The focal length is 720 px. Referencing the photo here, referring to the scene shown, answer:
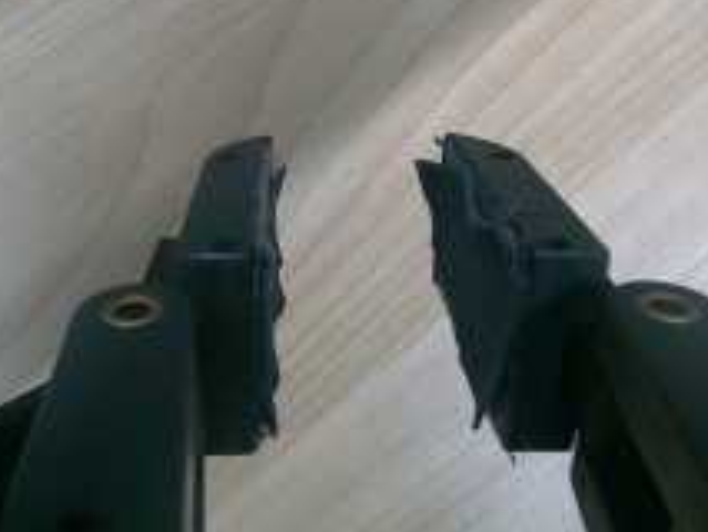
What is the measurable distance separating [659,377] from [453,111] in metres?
0.11

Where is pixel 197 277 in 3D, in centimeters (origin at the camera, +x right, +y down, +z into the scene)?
(-1.8, 0.1, 8.1)

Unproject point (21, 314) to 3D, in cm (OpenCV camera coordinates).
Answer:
(-7.7, 1.1, 16.3)

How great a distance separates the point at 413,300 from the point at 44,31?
11.1 cm

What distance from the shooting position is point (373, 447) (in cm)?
16.4

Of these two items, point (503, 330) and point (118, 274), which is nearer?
point (503, 330)

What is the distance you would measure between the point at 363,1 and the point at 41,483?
5.84 inches

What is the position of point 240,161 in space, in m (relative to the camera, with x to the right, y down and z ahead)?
(-0.017, -0.016, 0.109)

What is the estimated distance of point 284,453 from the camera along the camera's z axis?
16.3 cm

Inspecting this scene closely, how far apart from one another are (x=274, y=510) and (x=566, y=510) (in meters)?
0.06

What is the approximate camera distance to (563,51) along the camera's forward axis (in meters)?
0.18

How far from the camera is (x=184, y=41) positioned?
0.17m

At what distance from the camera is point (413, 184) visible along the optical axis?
17.1cm

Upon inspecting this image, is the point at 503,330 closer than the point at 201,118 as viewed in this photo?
Yes

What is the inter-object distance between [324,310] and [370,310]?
0.01 meters

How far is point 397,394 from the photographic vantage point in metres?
0.17

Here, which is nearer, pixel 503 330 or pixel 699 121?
pixel 503 330

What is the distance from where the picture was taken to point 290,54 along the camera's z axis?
0.17 metres

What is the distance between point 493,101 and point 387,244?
4.4 centimetres

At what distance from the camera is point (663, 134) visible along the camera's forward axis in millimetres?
176

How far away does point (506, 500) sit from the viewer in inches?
6.48
